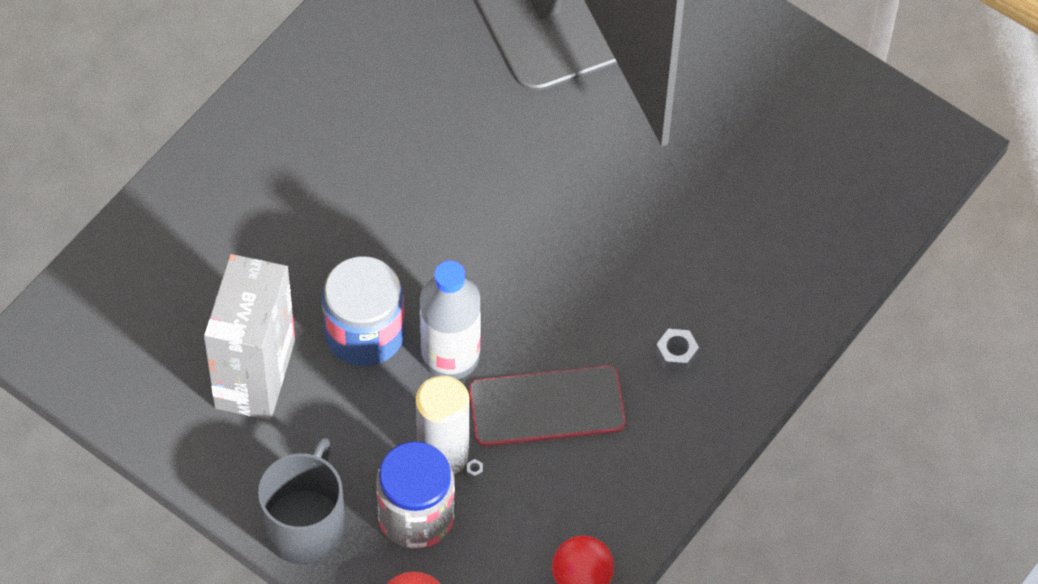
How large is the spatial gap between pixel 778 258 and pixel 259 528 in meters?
0.635

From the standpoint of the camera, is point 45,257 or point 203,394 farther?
point 45,257

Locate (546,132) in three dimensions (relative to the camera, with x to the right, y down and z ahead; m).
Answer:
(0.030, -0.176, 3.474)

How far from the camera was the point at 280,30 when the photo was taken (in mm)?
3532

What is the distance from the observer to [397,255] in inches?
133.71

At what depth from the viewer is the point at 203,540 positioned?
4.174 m

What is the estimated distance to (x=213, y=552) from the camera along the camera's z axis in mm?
4166

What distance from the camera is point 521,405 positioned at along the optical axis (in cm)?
330.3

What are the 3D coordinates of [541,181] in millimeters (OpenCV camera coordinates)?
(24, -121, 3444)

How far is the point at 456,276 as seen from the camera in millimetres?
3185

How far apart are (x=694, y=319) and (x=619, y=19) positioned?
32.9cm

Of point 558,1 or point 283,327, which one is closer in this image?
point 283,327

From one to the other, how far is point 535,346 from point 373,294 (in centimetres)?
19.7

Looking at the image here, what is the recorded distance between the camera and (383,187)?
3437mm

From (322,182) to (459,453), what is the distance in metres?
0.383

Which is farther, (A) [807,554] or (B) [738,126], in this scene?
(A) [807,554]

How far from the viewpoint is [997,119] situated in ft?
14.796
